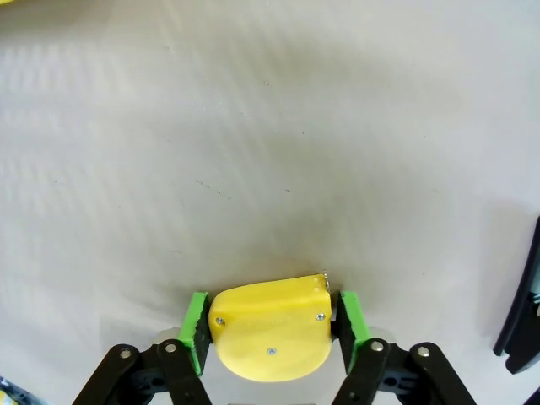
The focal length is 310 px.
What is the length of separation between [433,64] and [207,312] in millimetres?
155

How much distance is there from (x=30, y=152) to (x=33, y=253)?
0.063 metres

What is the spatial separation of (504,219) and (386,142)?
0.092 m

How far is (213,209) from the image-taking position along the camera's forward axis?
0.135 m

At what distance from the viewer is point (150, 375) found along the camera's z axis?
8.7 cm

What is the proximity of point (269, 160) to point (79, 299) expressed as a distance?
5.52 inches

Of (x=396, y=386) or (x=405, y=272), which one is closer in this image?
(x=396, y=386)

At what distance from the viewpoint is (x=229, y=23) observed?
106mm

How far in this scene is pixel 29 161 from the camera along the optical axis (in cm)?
12.4

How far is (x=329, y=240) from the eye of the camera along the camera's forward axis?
0.462ft

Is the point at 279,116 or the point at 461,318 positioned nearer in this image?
the point at 279,116

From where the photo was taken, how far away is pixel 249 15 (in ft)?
0.343

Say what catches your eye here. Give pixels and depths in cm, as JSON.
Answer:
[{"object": "tape measure", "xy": [270, 327], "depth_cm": 13.3}]

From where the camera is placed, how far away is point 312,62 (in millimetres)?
112

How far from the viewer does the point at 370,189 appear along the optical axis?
0.132m

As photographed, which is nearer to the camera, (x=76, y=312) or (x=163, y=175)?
(x=163, y=175)

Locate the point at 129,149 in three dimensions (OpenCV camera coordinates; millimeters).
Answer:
(-62, -26, 124)

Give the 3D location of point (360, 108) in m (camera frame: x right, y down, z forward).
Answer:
(0.038, -0.042, 0.119)
